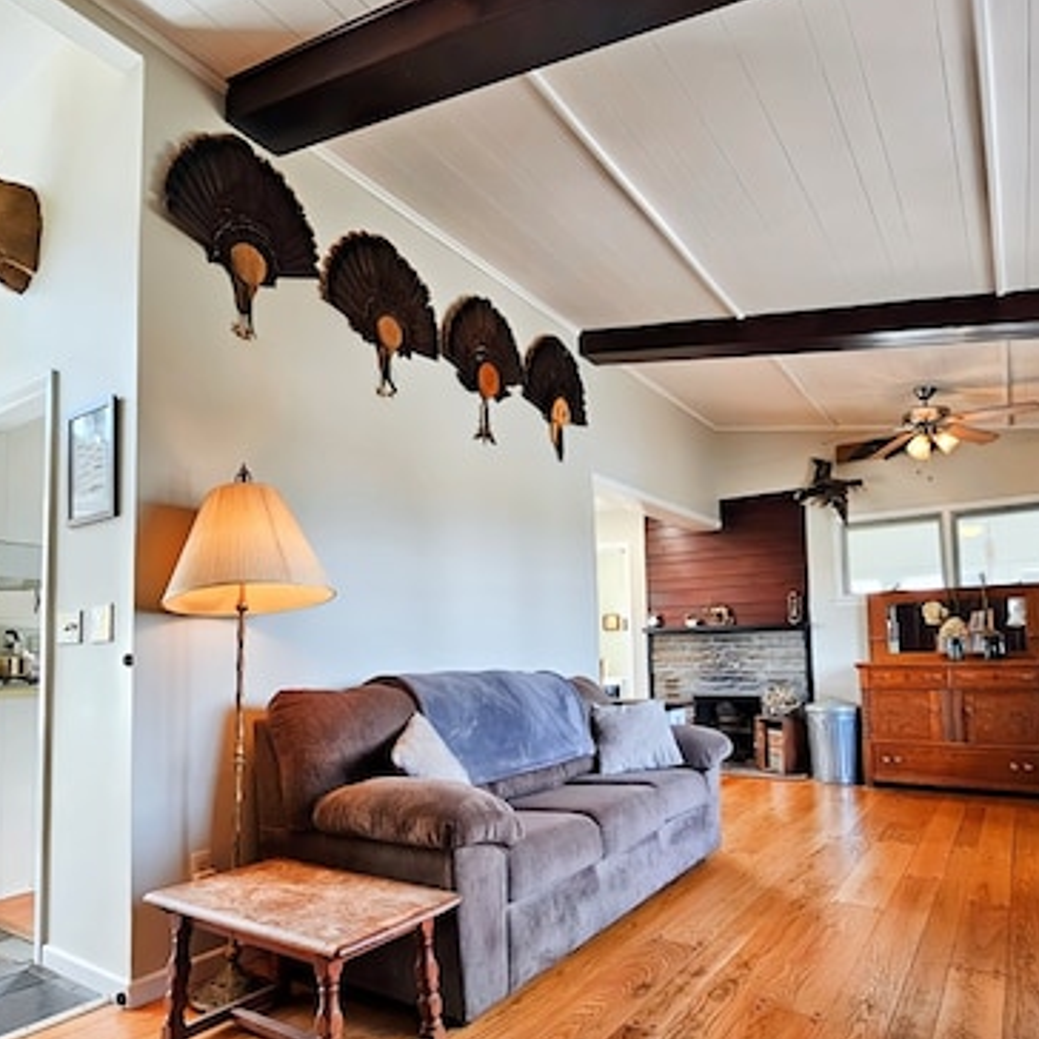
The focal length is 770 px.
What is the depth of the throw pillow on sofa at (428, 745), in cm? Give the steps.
Edge pixels: (413, 714), (469, 786)
True size ~ 33.4 cm
Apparent size = sqrt((469 - 413)**2 + (786 - 714)**2) = 91 px
Distance from the camera = focal length * true size / apparent size = 770 * 33.4 / 91 = 282.6 cm
